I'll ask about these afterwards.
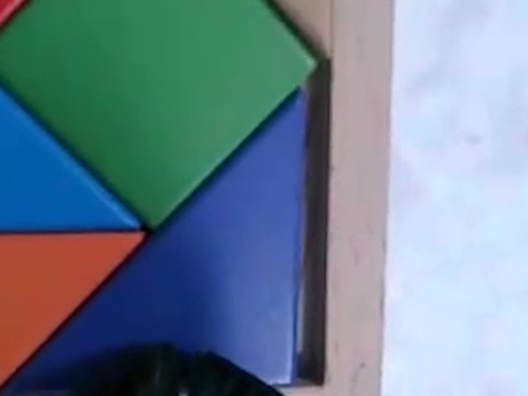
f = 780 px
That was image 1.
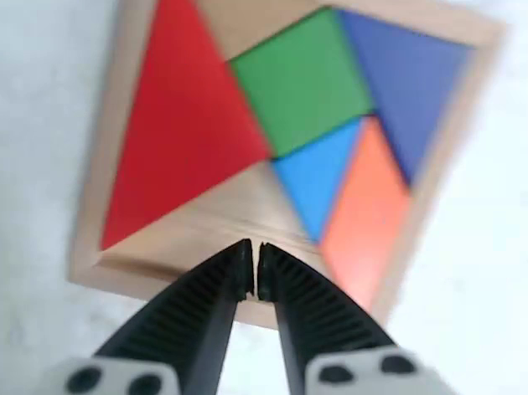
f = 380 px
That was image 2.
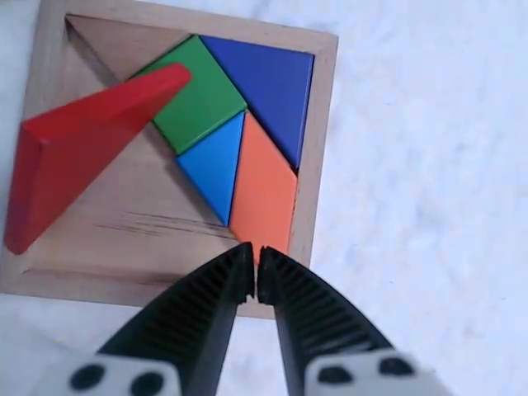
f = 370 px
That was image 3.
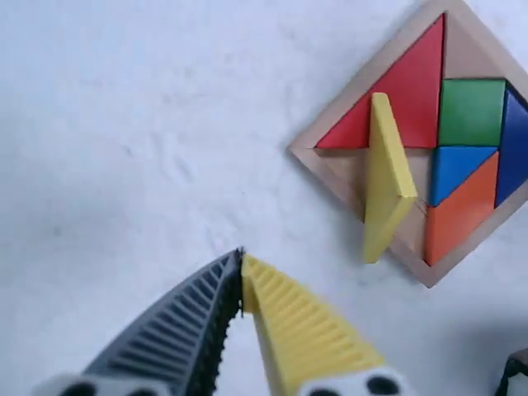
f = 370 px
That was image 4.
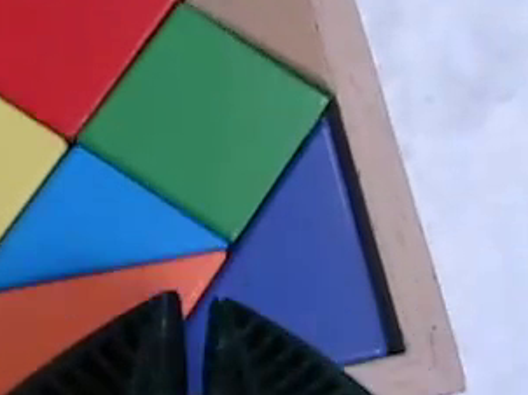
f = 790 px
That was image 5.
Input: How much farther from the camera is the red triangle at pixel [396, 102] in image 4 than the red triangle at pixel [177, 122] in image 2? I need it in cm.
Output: 7.5 centimeters
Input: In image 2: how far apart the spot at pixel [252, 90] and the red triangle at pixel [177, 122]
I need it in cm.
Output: 2.8 centimeters
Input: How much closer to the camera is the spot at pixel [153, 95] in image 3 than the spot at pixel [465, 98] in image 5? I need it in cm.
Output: 3.8 centimeters
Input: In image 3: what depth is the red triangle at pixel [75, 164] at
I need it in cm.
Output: 12.0 centimeters
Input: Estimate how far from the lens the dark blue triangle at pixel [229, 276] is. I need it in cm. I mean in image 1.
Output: 12.1 centimeters
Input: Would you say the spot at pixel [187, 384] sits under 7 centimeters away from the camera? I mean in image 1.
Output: no
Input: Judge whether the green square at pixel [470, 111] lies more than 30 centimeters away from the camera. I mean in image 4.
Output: no
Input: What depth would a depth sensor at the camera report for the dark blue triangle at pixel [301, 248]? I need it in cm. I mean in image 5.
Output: 14.4 centimeters
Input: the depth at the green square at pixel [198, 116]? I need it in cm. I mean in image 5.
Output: 14.8 centimeters
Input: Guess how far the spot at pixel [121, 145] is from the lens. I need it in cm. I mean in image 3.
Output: 14.1 centimeters
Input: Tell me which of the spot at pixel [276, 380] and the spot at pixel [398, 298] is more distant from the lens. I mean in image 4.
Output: the spot at pixel [398, 298]
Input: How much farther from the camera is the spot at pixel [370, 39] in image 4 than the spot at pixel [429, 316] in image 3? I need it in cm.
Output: 4.4 centimeters
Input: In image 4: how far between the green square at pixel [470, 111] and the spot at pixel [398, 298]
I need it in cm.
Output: 11.7 centimeters
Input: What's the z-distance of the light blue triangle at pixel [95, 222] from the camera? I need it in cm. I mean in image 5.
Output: 14.1 centimeters
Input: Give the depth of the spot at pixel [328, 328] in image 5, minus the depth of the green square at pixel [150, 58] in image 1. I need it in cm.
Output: 2.8 centimeters
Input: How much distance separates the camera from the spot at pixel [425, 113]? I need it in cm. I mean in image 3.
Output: 16.7 centimeters
